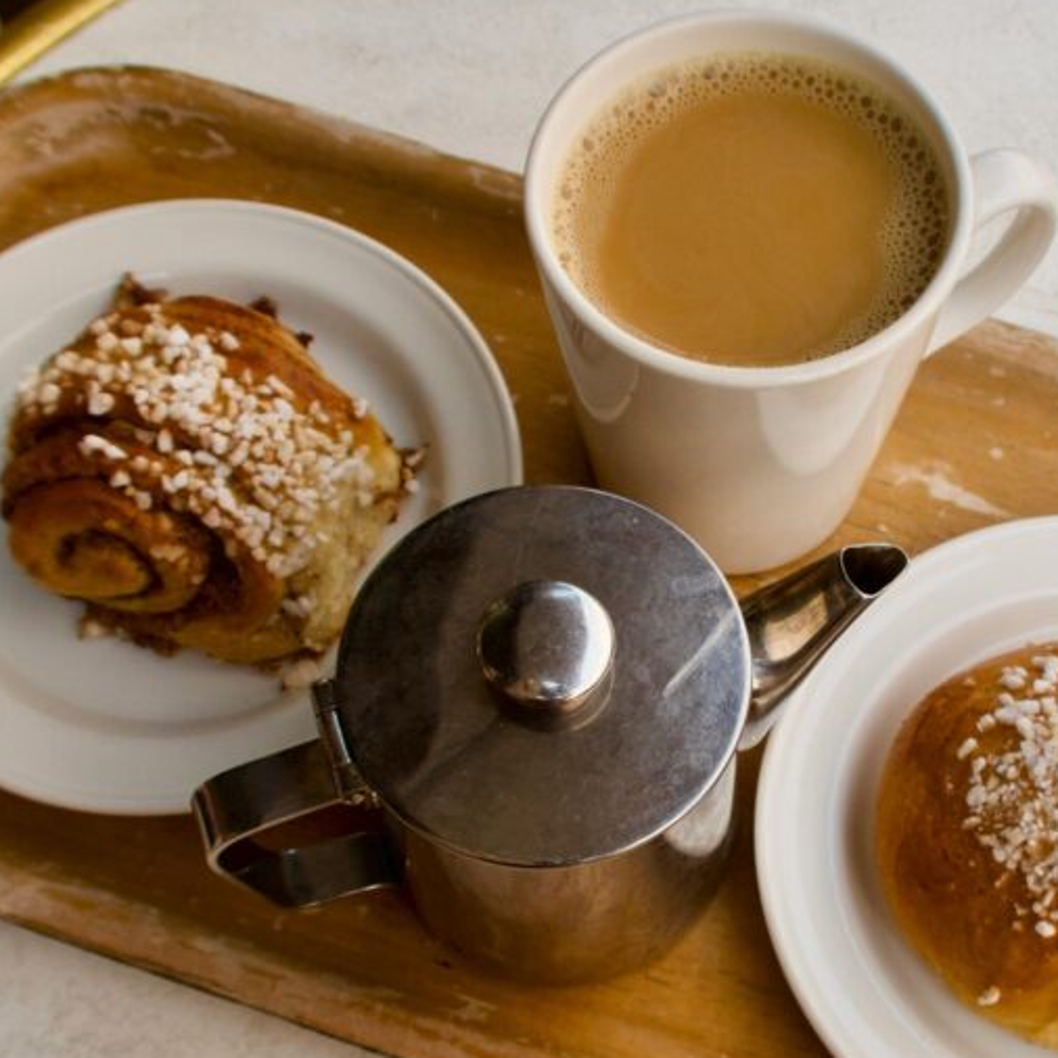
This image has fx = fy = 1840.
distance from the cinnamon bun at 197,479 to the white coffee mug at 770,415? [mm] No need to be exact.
139 millimeters
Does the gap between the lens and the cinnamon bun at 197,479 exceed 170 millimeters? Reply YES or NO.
YES
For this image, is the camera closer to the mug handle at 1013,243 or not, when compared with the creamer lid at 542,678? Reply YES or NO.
NO
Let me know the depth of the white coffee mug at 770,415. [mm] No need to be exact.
395 millimeters
